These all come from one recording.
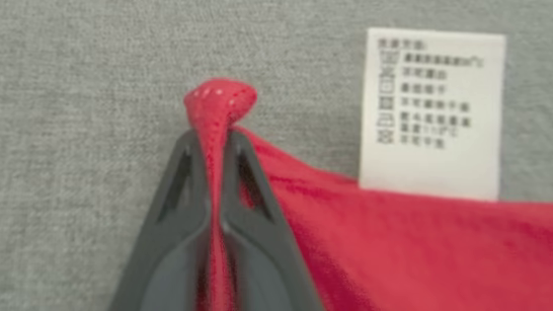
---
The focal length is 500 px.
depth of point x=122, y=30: 132 millimeters
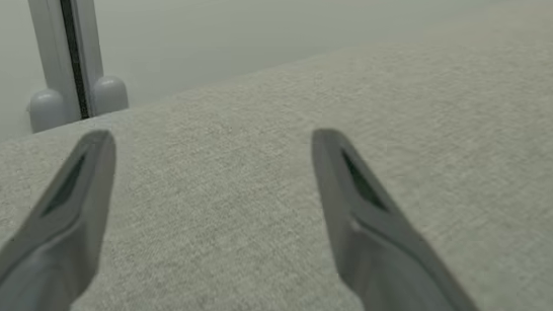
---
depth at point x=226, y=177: 209 millimeters
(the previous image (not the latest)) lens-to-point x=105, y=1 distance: 140 millimeters
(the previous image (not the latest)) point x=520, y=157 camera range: 135 millimeters
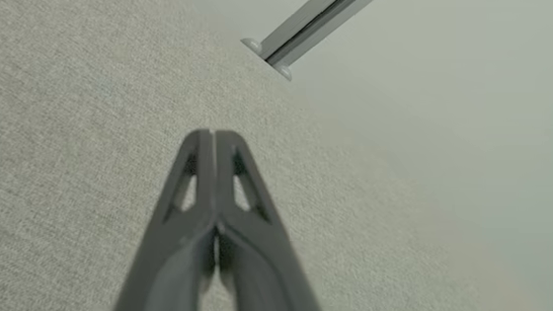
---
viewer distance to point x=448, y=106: 882 millimeters
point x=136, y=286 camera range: 70 millimeters
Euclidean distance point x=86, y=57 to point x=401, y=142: 756 millimeters
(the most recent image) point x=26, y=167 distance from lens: 195 millimeters
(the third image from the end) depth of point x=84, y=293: 85 millimeters
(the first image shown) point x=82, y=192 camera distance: 97 millimeters
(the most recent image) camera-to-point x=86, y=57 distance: 257 millimeters
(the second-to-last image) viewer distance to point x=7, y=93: 499 millimeters
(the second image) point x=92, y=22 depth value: 516 millimeters
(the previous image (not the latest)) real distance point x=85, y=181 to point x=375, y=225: 50 millimeters
